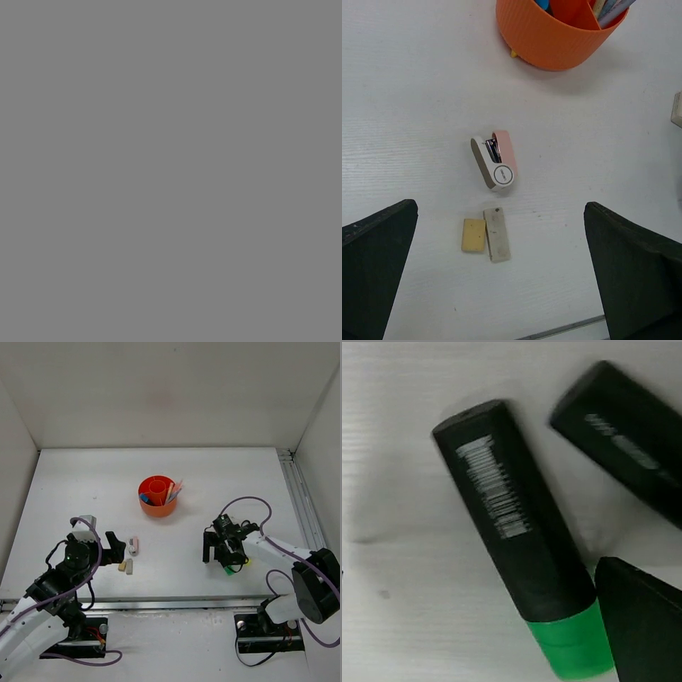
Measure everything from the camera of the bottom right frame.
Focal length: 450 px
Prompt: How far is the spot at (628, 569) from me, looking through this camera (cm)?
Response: Its depth is about 13.0 centimeters.

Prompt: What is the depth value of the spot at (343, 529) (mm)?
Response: About 150 millimeters from the camera.

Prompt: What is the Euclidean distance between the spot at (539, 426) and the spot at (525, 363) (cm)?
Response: I'd say 1.9 centimeters.

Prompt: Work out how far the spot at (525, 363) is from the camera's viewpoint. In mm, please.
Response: Roughly 121 millimeters.

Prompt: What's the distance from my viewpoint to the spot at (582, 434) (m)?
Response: 0.120 meters, roughly.

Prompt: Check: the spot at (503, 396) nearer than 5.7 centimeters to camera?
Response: nope

